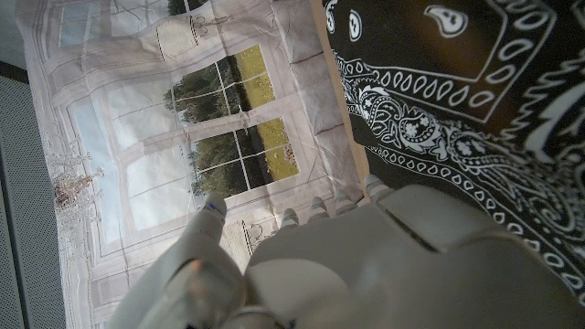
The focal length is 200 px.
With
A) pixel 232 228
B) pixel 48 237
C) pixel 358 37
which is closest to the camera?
pixel 358 37

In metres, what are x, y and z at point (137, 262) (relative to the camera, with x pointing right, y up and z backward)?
(-0.357, -0.202, -0.481)

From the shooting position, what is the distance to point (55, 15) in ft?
2.02

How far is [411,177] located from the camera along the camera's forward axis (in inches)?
7.87

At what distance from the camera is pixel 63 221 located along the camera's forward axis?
22.53 inches

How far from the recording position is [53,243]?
57.2 centimetres

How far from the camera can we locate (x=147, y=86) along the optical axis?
53.7 centimetres

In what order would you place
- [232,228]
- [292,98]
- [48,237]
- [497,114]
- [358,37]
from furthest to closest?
1. [48,237]
2. [292,98]
3. [232,228]
4. [358,37]
5. [497,114]

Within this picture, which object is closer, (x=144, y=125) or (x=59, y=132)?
(x=144, y=125)

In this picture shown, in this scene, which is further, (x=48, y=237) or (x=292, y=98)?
(x=48, y=237)

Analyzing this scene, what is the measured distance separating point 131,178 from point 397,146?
576 mm

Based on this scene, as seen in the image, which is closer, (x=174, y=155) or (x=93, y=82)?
(x=174, y=155)

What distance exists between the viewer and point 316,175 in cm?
49.3

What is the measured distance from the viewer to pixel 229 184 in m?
0.48

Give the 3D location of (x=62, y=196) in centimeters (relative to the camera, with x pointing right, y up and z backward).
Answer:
(-64.4, -7.1, -58.0)

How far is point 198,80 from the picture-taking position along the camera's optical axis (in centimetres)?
55.0

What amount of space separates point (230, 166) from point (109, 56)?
463 mm

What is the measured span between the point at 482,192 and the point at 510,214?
2.1cm

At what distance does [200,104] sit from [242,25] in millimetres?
238

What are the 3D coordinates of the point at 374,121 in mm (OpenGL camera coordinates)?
(88, 46, -207)

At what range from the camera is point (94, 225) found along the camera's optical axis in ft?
1.77

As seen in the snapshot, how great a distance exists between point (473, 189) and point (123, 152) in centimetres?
65.8

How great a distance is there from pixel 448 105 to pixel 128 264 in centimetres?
64.9
